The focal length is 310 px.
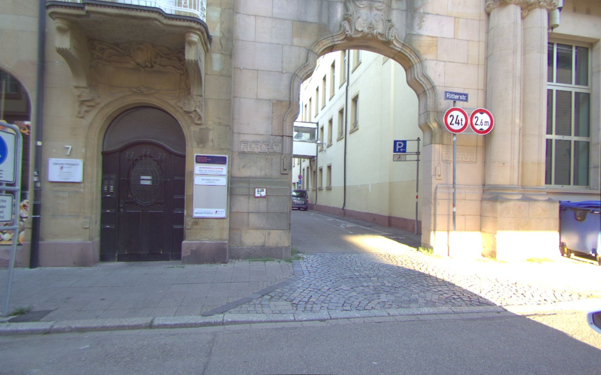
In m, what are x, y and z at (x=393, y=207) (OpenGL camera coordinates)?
(3.48, -0.66, -11.80)

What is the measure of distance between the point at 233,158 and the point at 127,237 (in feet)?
8.38

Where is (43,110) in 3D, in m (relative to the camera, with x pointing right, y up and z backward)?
(-4.68, 1.37, -5.55)

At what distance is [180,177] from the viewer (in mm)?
6213

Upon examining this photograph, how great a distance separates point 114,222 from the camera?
6.01m

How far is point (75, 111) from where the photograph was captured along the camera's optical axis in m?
5.63

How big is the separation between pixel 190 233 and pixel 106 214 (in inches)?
65.3

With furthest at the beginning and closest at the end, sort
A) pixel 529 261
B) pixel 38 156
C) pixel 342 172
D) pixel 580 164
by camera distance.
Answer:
1. pixel 342 172
2. pixel 580 164
3. pixel 529 261
4. pixel 38 156

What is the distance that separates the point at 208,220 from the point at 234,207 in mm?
619

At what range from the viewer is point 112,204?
6.03 m

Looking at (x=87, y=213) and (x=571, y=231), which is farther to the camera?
(x=571, y=231)

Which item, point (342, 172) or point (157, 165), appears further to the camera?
point (342, 172)

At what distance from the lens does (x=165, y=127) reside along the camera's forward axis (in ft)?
36.6

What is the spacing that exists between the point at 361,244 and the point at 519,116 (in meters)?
4.76

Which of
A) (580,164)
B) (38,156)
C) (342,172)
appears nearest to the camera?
(38,156)

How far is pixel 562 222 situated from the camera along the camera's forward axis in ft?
24.4

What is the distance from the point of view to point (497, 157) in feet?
23.2

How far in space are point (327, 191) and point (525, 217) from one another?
49.7ft

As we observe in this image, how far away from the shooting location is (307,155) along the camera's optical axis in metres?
27.6

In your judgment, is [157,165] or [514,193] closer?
[157,165]

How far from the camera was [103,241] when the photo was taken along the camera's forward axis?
594 centimetres

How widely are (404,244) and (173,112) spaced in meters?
6.25

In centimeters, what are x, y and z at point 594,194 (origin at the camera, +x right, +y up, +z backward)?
(757, -12, -801)
